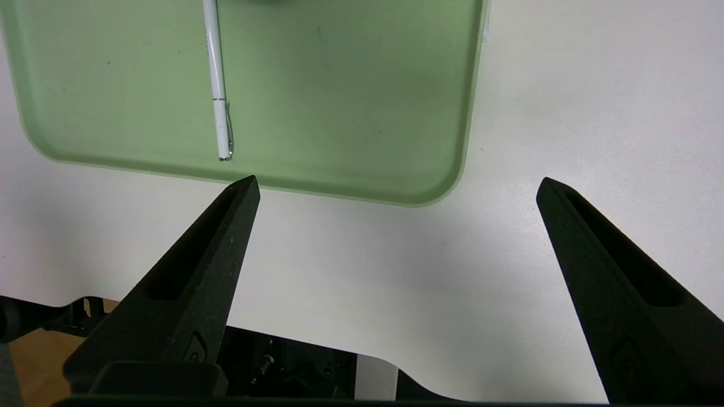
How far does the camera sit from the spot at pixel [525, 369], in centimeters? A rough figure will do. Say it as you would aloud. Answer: twenty-nine centimetres
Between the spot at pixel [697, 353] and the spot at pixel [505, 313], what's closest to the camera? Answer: the spot at pixel [697, 353]
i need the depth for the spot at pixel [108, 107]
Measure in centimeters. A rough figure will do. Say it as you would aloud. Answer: thirty-one centimetres
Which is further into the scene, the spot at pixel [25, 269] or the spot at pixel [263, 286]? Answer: the spot at pixel [25, 269]
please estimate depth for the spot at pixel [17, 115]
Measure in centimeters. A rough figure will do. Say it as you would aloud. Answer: thirty-three centimetres
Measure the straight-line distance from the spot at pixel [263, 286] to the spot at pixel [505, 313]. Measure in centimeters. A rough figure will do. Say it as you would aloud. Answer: twenty centimetres
